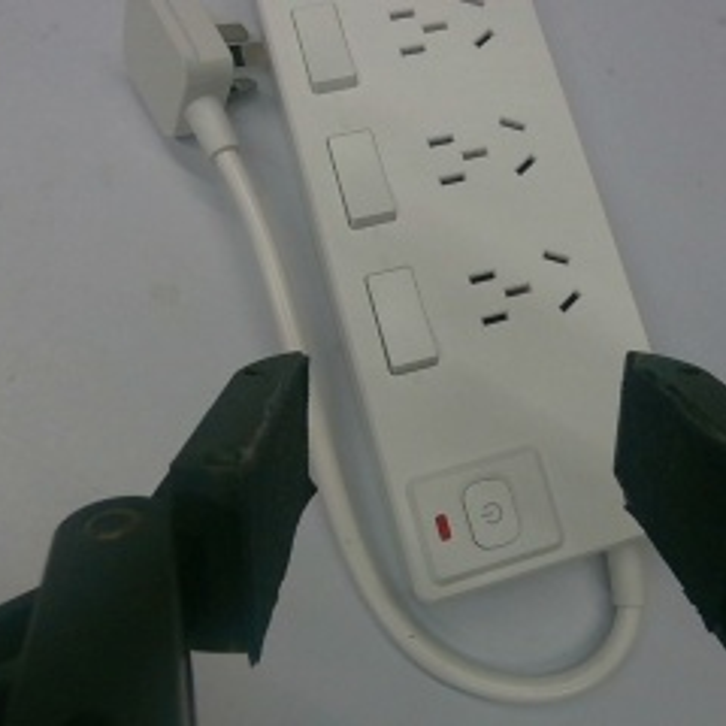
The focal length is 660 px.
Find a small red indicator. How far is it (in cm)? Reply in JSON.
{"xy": [446, 530], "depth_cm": 17.6}
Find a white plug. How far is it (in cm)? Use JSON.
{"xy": [173, 49], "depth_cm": 18.4}
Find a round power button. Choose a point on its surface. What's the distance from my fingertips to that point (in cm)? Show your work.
Where the fingertips would meet: at (456, 400), depth ~ 11.2 cm
Round power button: at (491, 509), depth ~ 17.8 cm
Ahead = object depth - fingertip depth = 17.8 - 11.2 = 6.6 cm
Right of the fingertips ~ 1.5 cm
Down from the fingertips ~ 3.3 cm
Distance = sqrt(ahead**2 + right**2 + down**2) = sqrt(6.6**2 + 1.5**2 + 3.3**2) = 7.5 cm
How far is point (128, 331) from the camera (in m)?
0.204
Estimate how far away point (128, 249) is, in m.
0.208
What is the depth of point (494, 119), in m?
0.201
